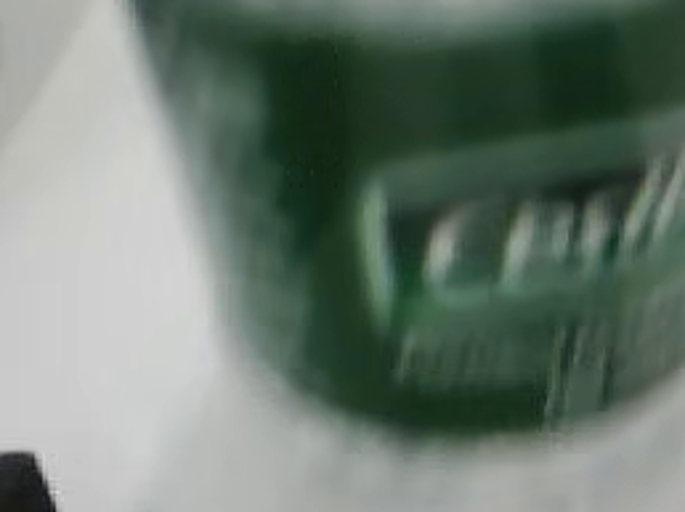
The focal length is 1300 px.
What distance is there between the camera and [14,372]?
0.512ft

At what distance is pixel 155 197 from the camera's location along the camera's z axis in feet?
0.561

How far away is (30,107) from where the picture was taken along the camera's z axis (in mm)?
185

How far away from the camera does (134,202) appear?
17.1cm

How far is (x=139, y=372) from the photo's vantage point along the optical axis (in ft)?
0.504

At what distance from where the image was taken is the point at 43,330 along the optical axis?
15.9 cm

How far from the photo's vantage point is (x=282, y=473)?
0.143m
